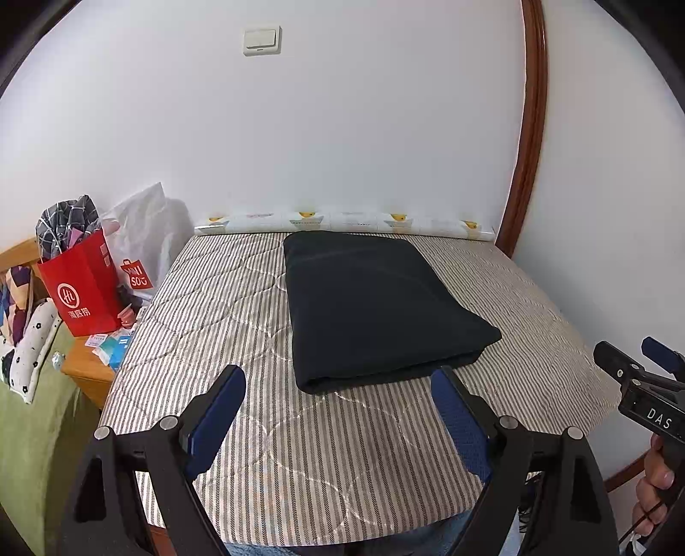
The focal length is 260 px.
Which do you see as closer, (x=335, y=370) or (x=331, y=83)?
(x=335, y=370)

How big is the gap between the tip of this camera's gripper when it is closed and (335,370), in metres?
0.134

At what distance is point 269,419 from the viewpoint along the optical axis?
0.268 metres

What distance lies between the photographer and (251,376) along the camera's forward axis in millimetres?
313

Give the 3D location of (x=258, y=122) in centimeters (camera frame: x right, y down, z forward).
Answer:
(-19.5, -42.3, 51.6)

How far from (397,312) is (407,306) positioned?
0.022 metres

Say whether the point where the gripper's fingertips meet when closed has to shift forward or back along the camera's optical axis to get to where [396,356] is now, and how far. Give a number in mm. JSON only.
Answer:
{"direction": "forward", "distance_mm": 142}

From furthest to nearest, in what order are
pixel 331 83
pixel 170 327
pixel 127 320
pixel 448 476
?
pixel 127 320 > pixel 331 83 > pixel 170 327 > pixel 448 476

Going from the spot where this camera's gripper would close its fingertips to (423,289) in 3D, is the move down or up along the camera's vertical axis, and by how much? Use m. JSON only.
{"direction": "up", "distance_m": 0.046}

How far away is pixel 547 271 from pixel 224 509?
3.003ft

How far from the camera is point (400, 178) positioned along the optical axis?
2.132 ft

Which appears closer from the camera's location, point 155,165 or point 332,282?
point 332,282

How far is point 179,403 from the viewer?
0.268 meters

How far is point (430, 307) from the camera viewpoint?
0.347 metres

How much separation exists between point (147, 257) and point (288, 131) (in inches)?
18.75

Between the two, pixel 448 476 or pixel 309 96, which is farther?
pixel 309 96

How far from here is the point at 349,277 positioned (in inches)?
15.38

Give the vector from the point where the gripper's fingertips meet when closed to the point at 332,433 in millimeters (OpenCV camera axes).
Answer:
(-7, 115, 133)

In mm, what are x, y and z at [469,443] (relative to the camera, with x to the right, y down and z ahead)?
(44, 50, 71)

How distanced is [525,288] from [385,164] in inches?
18.93

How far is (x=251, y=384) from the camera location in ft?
0.992

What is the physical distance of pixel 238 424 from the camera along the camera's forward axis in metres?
0.257

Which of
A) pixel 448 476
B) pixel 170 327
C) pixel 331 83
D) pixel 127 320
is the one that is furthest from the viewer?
pixel 127 320

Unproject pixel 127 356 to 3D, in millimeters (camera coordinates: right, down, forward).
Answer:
(-332, 94, 307)

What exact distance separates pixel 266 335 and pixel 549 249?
80.3 centimetres

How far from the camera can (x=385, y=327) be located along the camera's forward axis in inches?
12.07

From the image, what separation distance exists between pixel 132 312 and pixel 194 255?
0.276 meters
